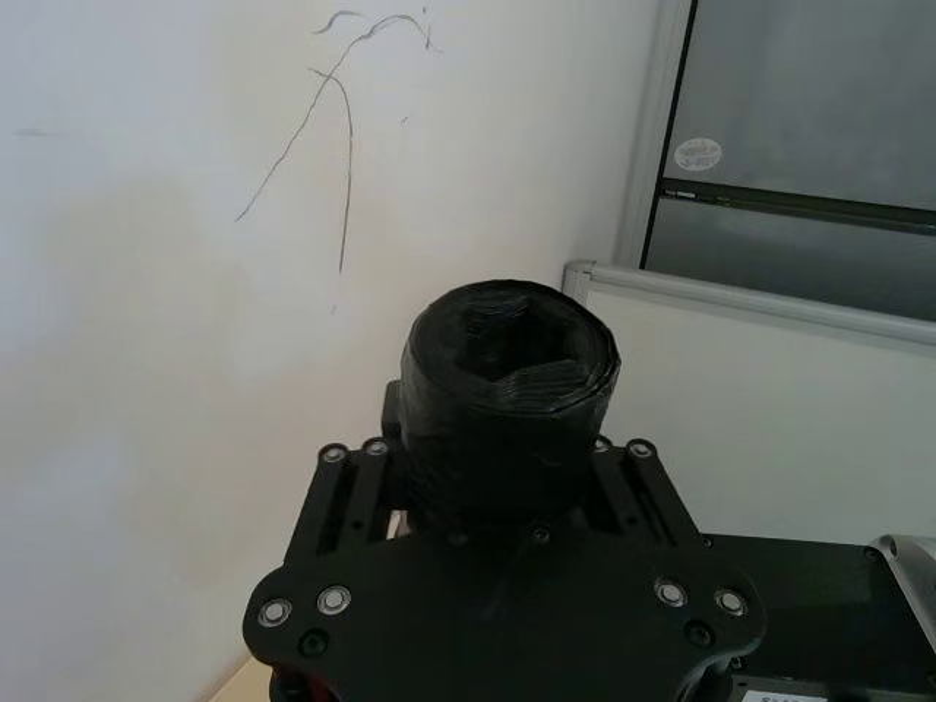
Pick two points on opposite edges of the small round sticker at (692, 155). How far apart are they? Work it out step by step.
Actual size ≈ 7.7 cm
Opposite edges: (673, 155), (721, 155)
Size in pixels = 721 - 673 = 48 px
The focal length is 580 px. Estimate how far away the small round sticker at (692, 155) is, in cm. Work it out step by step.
Depth = focal length · actual size / size in pixels = 580 · 7.7 / 48 = 93.0 cm
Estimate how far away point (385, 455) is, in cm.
15.1
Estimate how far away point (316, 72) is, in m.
0.27
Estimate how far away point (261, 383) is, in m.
0.31
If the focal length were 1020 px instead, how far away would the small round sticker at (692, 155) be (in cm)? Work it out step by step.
Depth = focal length · actual size / size in pixels = 1020 · 7.7 / 48 = 163.6 cm
